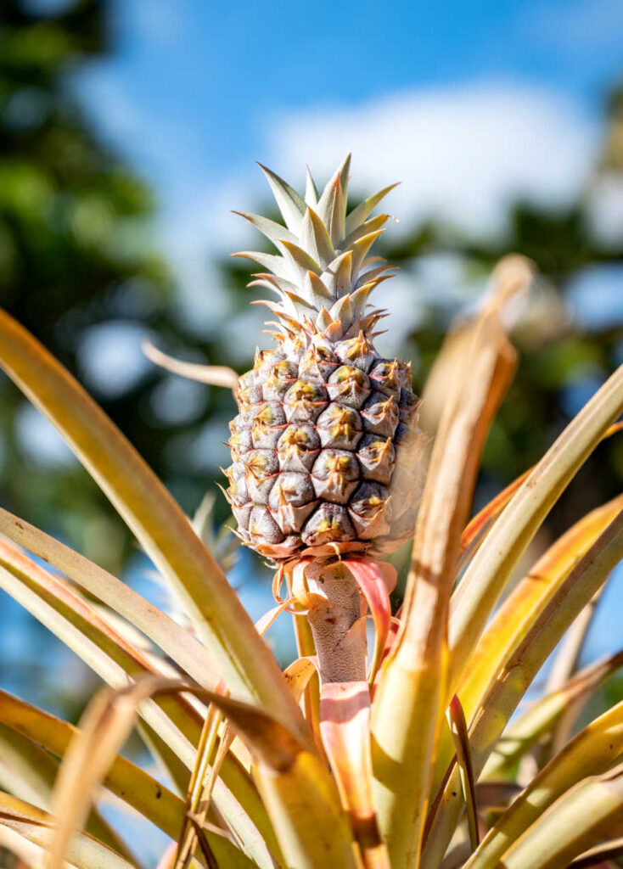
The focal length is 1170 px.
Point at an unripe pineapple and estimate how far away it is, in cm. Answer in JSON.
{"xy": [323, 393], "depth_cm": 64.6}
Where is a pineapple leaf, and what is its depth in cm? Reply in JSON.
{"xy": [464, 765], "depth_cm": 58.8}
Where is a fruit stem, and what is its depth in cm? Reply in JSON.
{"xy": [337, 623], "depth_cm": 64.3}
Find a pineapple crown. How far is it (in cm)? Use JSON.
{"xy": [320, 258], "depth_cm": 71.0}
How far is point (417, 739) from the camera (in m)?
0.53
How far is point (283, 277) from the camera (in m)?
0.72
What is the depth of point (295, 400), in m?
0.65
